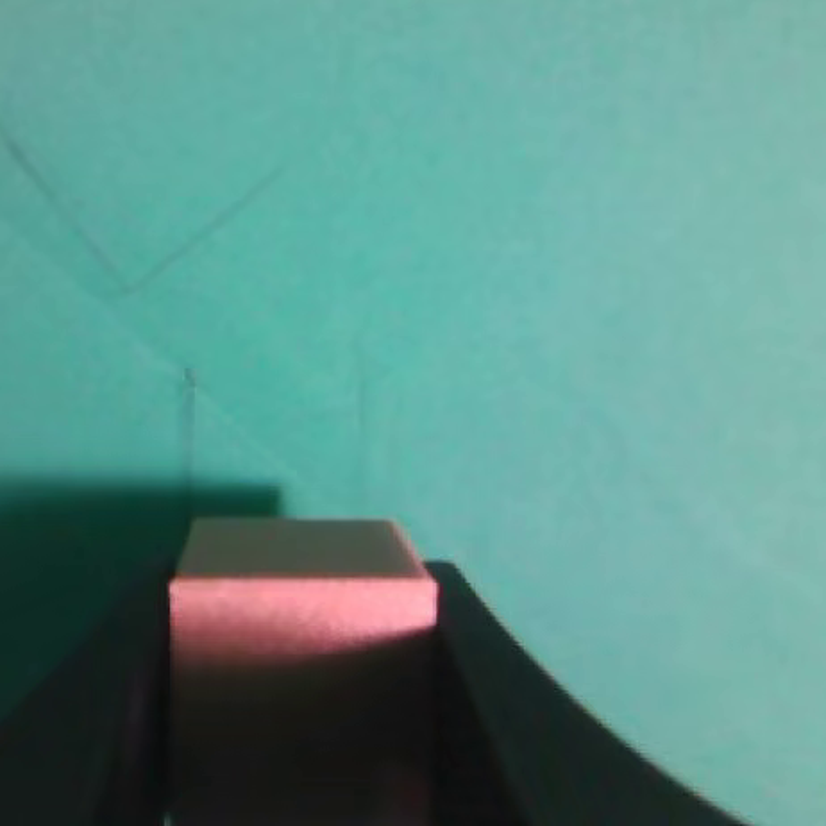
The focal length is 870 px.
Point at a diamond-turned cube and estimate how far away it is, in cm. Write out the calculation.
Position in the image: (303, 621)
Opposite edges: (172, 672), (429, 672)
Size in the image = 429 - 172 = 257 px
Actual size ≈ 2.9 cm
Distance = focal length * actual size / size in the image = 870 * 2.9 / 257 = 9.8 cm
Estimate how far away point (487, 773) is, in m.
0.08
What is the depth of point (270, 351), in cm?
14.6
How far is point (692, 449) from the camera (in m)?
0.15
